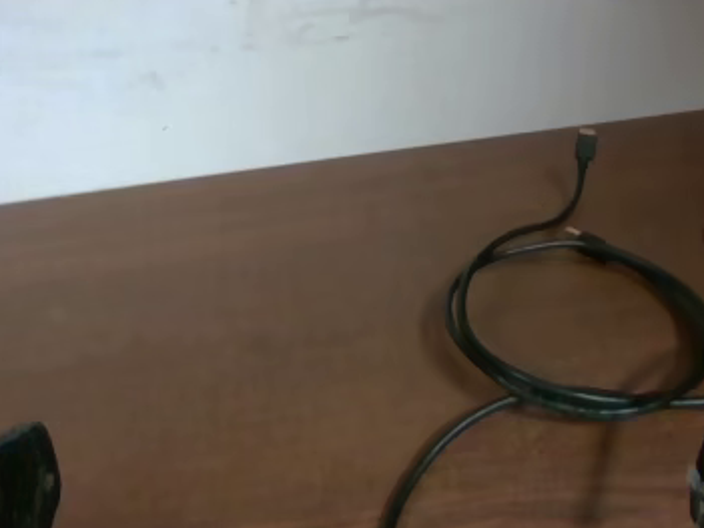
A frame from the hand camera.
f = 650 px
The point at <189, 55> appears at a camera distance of 22.0 in.
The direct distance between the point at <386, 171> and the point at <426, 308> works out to 8.2 in.
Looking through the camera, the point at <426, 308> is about 16.2 in away.
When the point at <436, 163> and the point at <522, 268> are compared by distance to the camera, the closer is the point at <522, 268>.
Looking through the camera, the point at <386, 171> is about 23.2 in away.
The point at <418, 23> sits 22.3 in from the camera.
